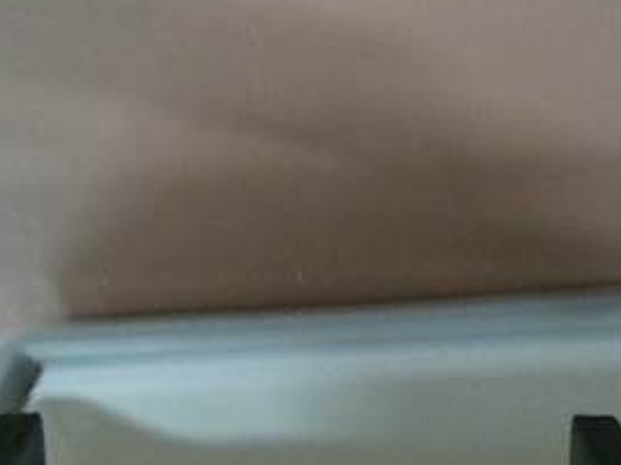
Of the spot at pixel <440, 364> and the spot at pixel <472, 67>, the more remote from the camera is the spot at pixel <440, 364>.
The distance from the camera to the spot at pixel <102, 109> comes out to 27.2 cm.
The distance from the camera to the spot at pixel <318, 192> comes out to 28.0 cm.
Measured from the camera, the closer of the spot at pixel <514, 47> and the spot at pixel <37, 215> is the spot at pixel <514, 47>.
